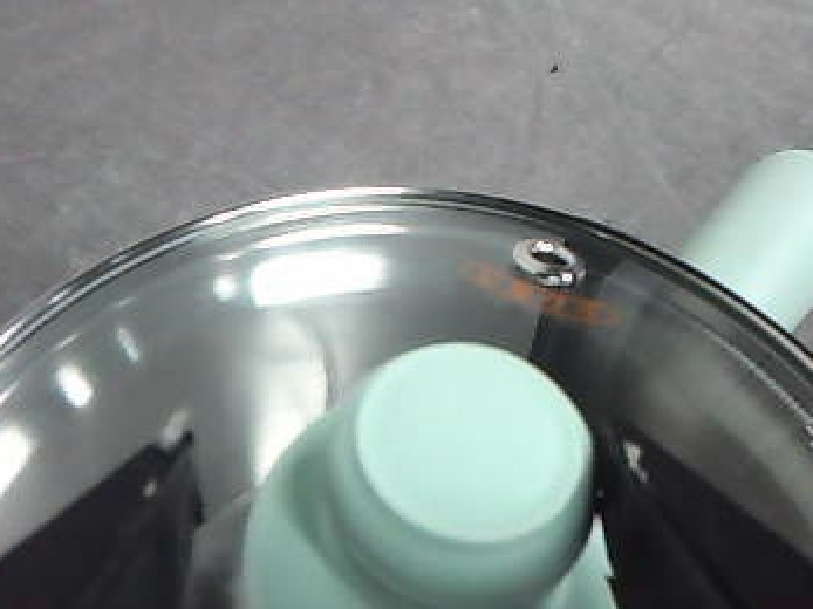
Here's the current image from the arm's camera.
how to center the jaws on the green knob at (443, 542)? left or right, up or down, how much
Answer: Right by 0.4cm and down by 0.1cm
